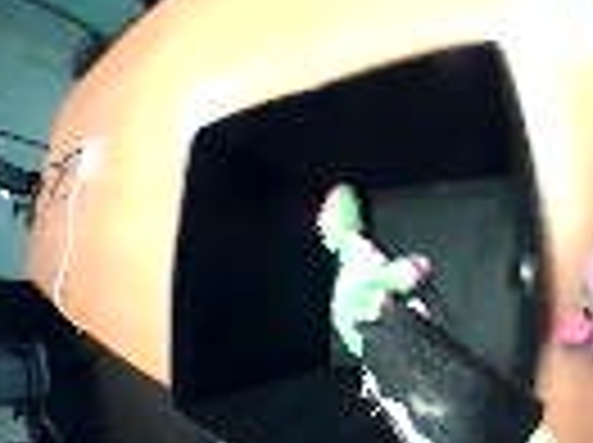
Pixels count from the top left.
Compare the depth of the black container @ (296, 192) and the surface at (156, 400). Which is farther? The surface at (156, 400), I'd say.
How far off is the surface at (337, 368) from whoever took this picture? Roughly 18.5 inches from the viewpoint.
Give me the depth of the surface at (174, 101). It's 37.5 inches away.
